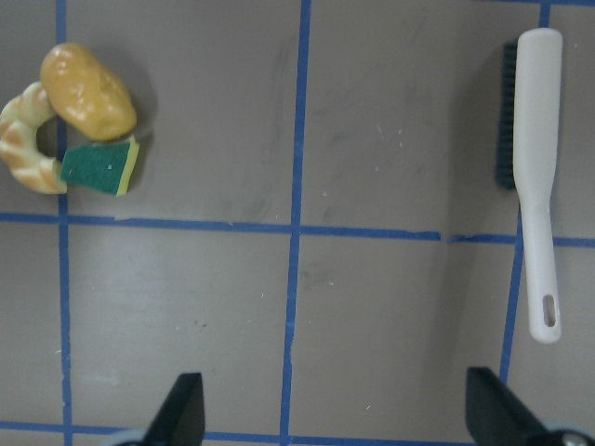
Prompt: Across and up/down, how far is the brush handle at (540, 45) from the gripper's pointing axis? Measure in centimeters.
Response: right by 19.9 cm, up by 19.2 cm

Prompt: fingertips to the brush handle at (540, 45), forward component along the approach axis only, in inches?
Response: 9.5 in

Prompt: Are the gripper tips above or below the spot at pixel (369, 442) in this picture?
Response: above

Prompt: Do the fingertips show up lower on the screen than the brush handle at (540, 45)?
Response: yes

